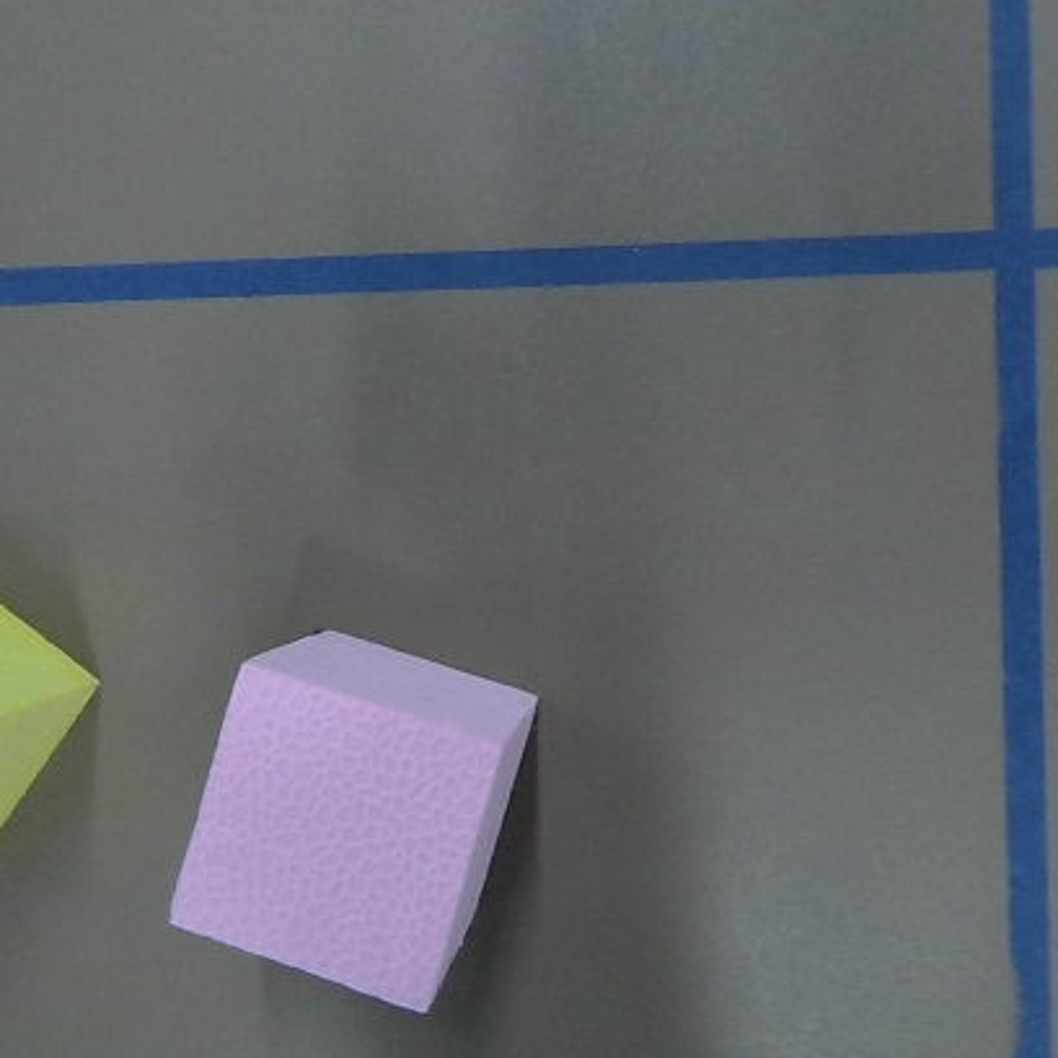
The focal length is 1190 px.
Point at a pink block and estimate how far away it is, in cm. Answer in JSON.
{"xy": [363, 764], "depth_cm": 25.4}
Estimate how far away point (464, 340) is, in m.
0.32
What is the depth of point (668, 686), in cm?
31.3
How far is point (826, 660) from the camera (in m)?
0.31
